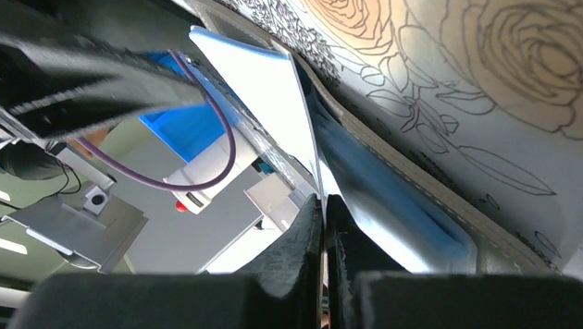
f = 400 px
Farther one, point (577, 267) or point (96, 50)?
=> Point (96, 50)
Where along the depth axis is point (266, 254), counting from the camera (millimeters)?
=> About 89 mm
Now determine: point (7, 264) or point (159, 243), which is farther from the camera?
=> Point (7, 264)
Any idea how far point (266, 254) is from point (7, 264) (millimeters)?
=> About 3787 mm
